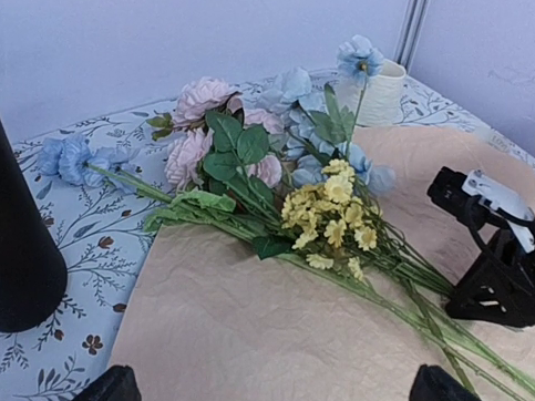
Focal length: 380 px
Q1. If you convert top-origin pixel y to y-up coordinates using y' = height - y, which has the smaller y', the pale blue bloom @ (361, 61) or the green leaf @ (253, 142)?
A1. the green leaf

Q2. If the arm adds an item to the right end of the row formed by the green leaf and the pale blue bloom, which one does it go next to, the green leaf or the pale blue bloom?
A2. the pale blue bloom

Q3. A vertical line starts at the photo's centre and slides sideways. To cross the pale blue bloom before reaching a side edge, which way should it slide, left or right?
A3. right

